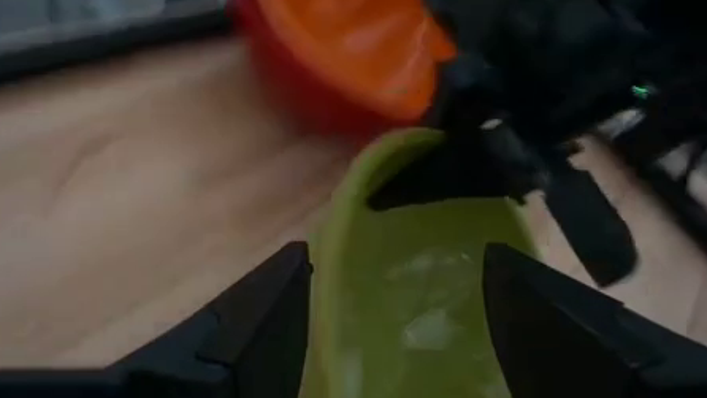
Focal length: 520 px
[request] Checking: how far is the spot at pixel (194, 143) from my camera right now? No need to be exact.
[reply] 40 cm
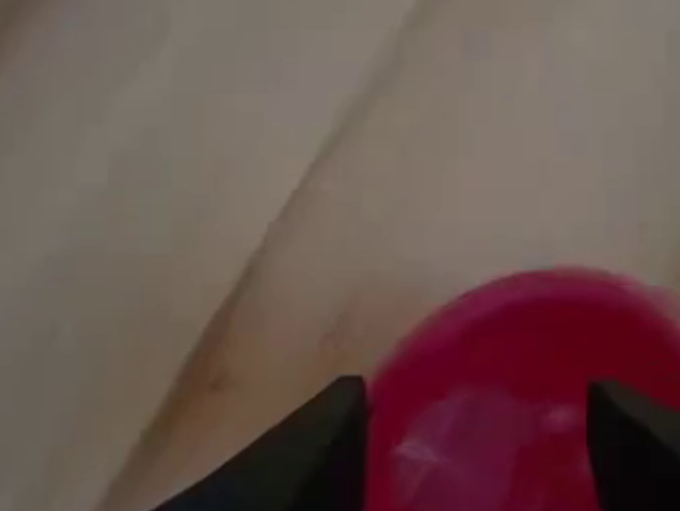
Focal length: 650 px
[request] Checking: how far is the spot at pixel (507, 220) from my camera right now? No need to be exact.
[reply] 19 cm
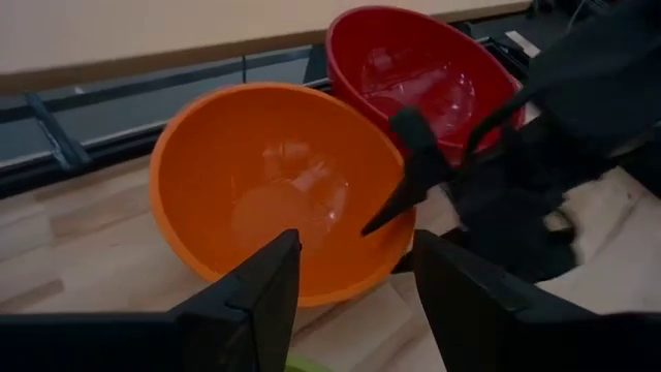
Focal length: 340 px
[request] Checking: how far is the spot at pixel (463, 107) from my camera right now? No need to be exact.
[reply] 47 cm
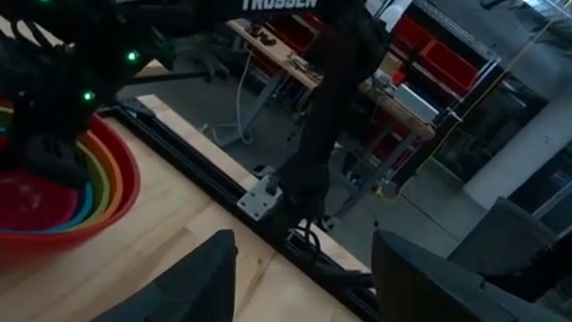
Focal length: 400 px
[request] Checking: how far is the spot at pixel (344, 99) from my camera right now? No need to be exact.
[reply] 57 cm
